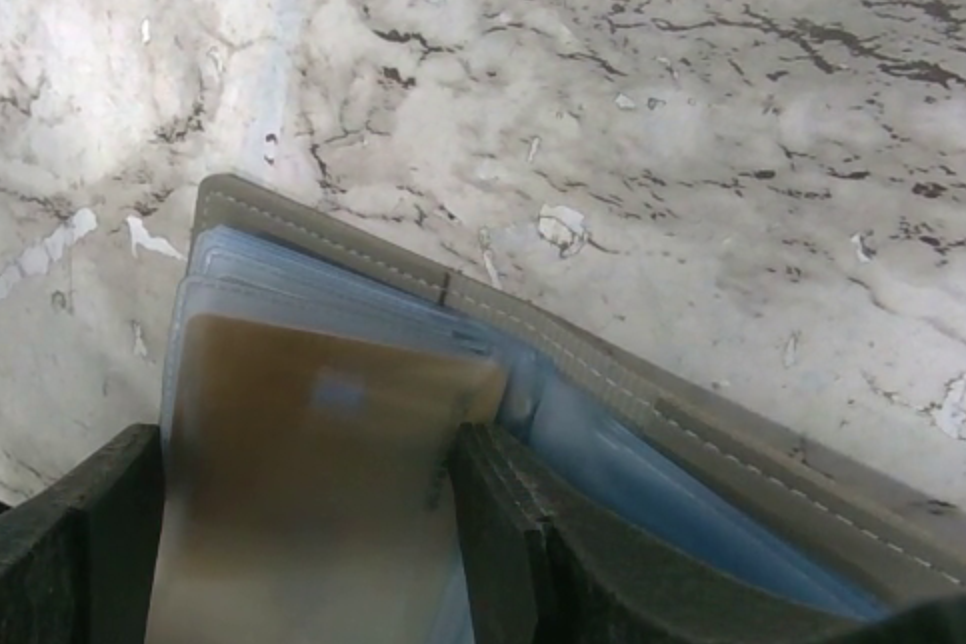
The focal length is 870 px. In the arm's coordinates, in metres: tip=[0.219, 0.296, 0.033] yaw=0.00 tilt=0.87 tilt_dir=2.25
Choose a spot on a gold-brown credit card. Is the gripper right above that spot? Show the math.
Gold-brown credit card: pixel (321, 549)
Where the gripper would land: (314, 440)
Gap right in the image: about -0.002 m
Gap up in the image: about -0.022 m
Image right, in the arm's axes = (cos(yaw), sin(yaw)) = (cos(0.00), sin(0.00)) = (1.000, 0.000)
Image up, in the arm's axes = (-sin(yaw), cos(yaw)) = (0.000, 1.000)
Move = gap right * image right + gap up * image up = -0.002 * (1.000, 0.000) + (-0.022) * (0.000, 1.000) = (-0.002, -0.022) m
Target = tip + move = (0.219, 0.296) + (-0.002, -0.022) = (0.217, 0.274) m
Length of the move = sqrt((-0.002)^2 + (-0.022)^2) = 0.022 m
Lined up (within 0.02 m)? 0.022 >= 0.02, so no
